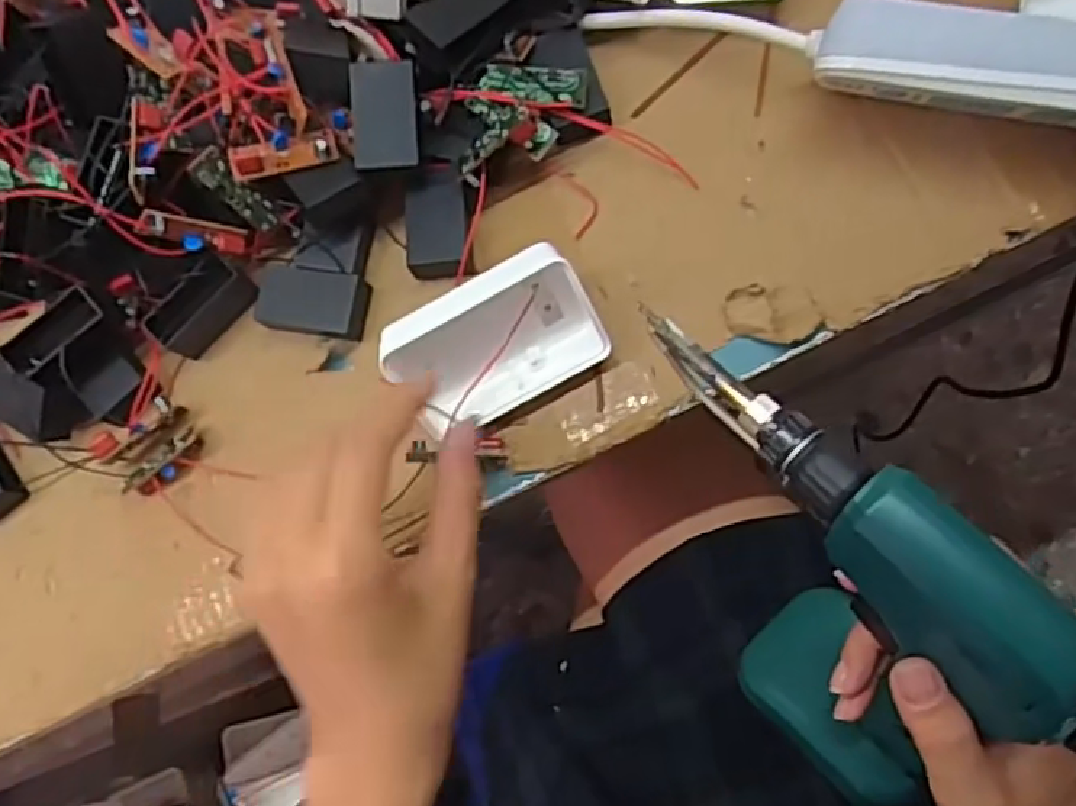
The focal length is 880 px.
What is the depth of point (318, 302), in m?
0.416
